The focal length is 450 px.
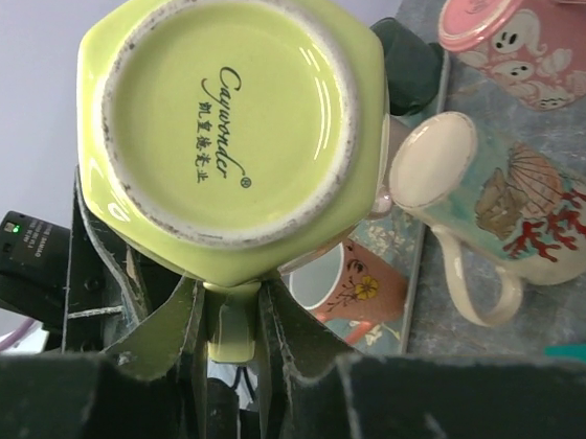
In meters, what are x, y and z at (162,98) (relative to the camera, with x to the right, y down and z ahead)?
(-0.024, -0.022, 0.081)

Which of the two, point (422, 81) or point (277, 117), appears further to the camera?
point (422, 81)

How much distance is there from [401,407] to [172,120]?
0.213ft

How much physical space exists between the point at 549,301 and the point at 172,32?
369 mm

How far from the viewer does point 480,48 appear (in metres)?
0.375

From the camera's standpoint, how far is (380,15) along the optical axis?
2.628 ft

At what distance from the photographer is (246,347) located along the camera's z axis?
0.388 ft

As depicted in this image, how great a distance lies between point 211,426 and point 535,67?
0.447m

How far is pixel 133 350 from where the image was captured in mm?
76

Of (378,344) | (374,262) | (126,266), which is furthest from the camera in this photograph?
(378,344)

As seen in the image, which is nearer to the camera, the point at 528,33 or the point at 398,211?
the point at 528,33

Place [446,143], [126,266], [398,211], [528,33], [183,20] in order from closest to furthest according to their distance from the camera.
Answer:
[183,20] < [126,266] < [446,143] < [528,33] < [398,211]

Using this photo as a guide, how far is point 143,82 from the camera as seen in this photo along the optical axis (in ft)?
0.260

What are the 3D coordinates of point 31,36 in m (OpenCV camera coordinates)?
(-0.366, -0.259, 0.595)

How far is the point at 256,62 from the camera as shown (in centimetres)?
8.4

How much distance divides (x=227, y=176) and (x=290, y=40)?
28mm

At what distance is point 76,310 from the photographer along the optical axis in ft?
0.659

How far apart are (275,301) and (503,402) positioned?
0.248 feet

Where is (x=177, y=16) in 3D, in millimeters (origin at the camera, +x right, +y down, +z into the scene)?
(-21, -36, 78)

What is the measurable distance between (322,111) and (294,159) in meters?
0.011

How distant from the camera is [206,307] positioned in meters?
0.112

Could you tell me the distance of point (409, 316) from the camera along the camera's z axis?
0.462 meters
